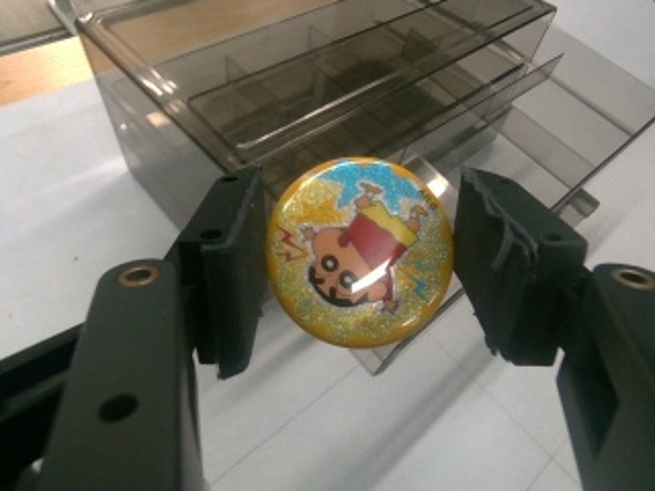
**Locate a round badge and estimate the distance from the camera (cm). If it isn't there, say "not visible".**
(361,250), 9.2 centimeters

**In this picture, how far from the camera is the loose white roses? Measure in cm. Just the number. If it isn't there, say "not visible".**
not visible

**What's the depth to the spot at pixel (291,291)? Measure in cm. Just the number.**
9.2

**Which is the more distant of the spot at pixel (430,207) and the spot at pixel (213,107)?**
spot at pixel (213,107)

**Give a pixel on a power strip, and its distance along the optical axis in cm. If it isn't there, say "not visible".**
not visible

